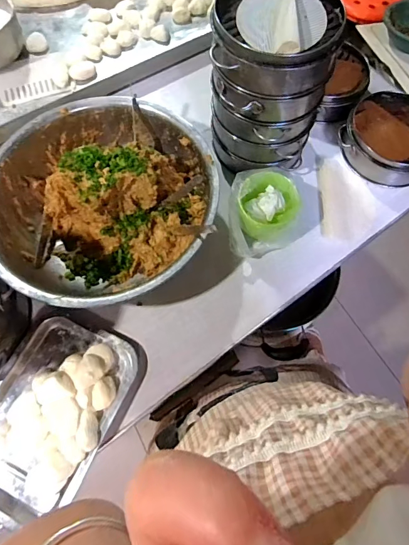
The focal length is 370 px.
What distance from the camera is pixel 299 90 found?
0.485 m

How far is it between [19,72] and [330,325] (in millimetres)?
1230

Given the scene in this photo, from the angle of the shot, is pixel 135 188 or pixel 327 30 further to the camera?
pixel 135 188

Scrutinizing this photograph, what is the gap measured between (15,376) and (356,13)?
157.5 cm

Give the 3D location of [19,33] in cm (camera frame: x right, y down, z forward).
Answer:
(-38.3, -49.5, 71.1)

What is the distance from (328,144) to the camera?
0.747 metres

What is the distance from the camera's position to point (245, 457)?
0.813ft

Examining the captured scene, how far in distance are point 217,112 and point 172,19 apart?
35.9cm

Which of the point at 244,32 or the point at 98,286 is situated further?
the point at 98,286

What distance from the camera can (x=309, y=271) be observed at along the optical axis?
68.0 cm

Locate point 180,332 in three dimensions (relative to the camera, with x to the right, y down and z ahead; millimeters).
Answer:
(-38, 90, 660)

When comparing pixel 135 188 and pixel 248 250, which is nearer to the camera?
pixel 135 188

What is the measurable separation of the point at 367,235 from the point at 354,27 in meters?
1.053

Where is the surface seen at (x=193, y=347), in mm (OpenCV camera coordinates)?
(-15, 113, 653)

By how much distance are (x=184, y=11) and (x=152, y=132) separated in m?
0.348

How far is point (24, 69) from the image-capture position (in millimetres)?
745

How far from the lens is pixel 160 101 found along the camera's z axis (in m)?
0.794

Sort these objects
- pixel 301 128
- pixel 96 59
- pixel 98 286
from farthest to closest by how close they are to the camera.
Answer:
pixel 96 59 → pixel 98 286 → pixel 301 128

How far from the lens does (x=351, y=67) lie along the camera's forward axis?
72.7cm

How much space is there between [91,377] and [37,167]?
38.1cm

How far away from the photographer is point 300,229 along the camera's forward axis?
0.704 meters

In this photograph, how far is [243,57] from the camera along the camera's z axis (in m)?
0.452

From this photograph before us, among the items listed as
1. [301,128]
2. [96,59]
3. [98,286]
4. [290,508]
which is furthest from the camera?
[96,59]
